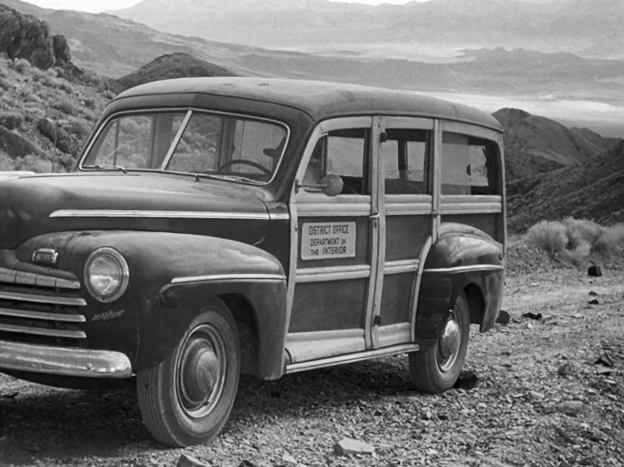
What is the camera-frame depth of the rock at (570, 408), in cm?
786.3
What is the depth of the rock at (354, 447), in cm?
647.7
